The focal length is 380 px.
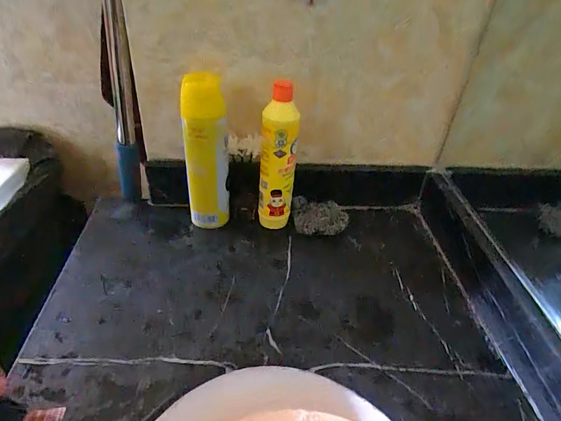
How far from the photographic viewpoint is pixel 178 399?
430 mm

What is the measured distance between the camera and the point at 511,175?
70.1cm

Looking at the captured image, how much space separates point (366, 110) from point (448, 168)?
0.195m

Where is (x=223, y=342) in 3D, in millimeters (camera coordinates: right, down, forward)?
(-70, 161, 469)

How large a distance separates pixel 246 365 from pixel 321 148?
14.90 inches

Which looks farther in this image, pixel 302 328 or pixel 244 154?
pixel 244 154

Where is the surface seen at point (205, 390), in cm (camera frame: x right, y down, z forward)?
(-8.7, 20.9, 44.5)

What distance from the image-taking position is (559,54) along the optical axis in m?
0.559

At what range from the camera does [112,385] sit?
0.427 m

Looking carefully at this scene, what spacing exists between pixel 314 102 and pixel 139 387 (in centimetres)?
42.5

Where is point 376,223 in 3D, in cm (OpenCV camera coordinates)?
(17.8, 2.4, 70.9)

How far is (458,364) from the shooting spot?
0.473 m

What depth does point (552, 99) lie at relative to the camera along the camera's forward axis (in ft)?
2.020

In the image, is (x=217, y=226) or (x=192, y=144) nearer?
(x=192, y=144)

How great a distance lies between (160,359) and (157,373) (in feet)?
0.054

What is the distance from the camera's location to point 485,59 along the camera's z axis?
1.894 feet

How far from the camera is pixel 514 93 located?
593 mm

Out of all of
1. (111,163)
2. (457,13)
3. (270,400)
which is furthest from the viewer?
(111,163)

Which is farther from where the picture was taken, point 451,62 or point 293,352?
point 451,62

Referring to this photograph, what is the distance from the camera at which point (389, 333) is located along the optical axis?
1.591 ft

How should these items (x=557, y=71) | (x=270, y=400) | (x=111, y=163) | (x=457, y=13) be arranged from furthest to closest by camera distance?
1. (x=111, y=163)
2. (x=557, y=71)
3. (x=457, y=13)
4. (x=270, y=400)

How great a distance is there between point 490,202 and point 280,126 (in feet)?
1.492

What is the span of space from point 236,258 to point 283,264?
0.228 ft
